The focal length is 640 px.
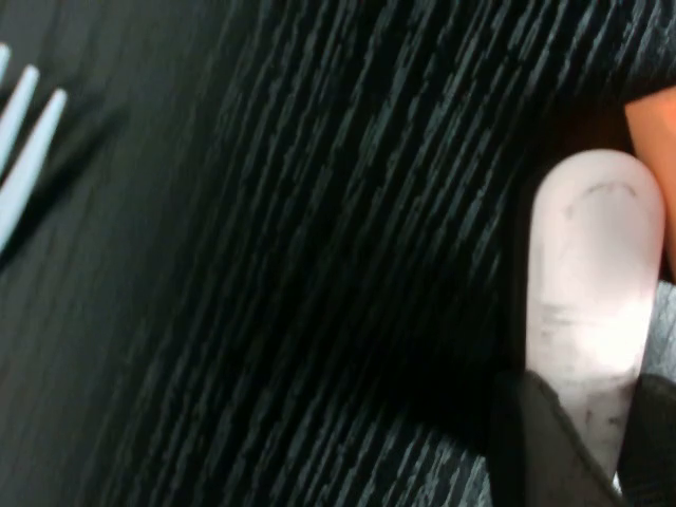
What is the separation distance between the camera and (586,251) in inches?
4.00

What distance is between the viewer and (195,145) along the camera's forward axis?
0.097 metres

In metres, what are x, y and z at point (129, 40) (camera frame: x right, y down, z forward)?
(-0.030, -0.033, 0.094)

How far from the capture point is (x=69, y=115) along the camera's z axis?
0.313 feet

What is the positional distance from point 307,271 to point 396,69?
3.4 cm

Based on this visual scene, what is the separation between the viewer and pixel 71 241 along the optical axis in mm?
99

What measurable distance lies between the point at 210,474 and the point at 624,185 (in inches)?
3.19

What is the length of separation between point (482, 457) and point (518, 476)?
0.030 metres

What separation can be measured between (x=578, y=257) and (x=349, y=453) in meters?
0.049

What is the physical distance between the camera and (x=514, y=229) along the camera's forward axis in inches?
4.07

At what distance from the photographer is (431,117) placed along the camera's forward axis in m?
0.100

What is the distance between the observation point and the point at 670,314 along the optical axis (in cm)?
11.3

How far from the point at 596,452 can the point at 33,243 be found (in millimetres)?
96

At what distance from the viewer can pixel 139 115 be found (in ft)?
0.316

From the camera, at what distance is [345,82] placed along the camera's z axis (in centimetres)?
9.9

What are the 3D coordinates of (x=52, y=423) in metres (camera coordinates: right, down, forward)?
(-0.045, 0.025, 0.104)

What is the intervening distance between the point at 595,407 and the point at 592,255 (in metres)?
0.025

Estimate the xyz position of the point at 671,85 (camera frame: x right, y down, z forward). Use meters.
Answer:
(0.053, -0.029, 0.102)
